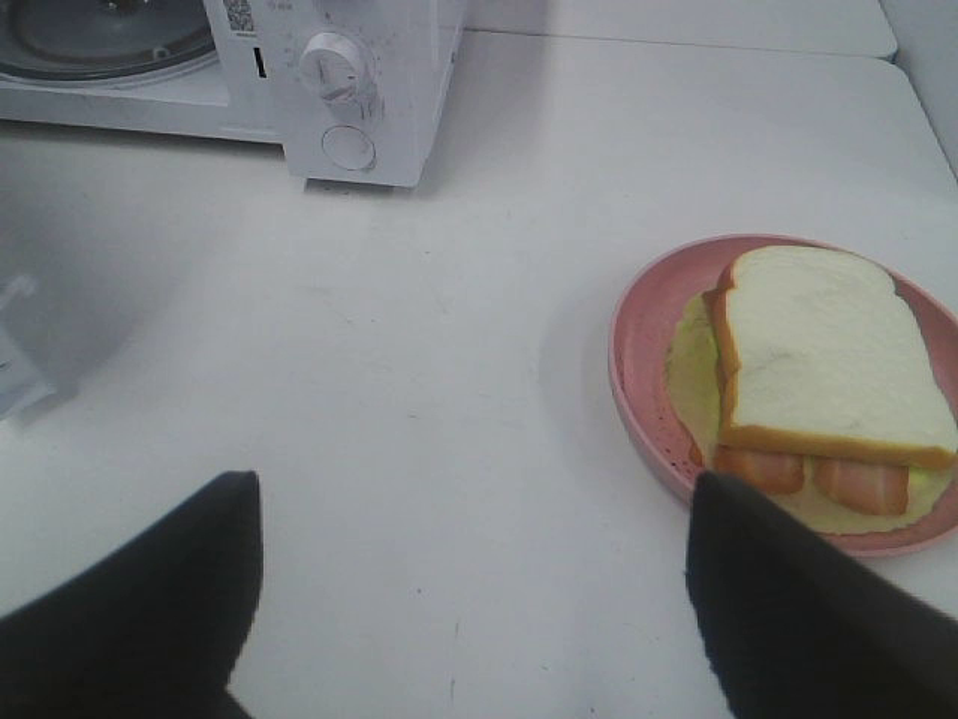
Left or right of the gripper: the microwave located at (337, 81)?
Left
How far are the gripper fingertips from the round button located at (348, 146)?
16.5 inches
Tell me how much farther the gripper must advance to line up with the microwave.
14.5 inches
The microwave: does the gripper go up or down in its camera picture to point straight at it?
Up
I need the distance from the fingertips to the pink plate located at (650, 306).
13.8 inches
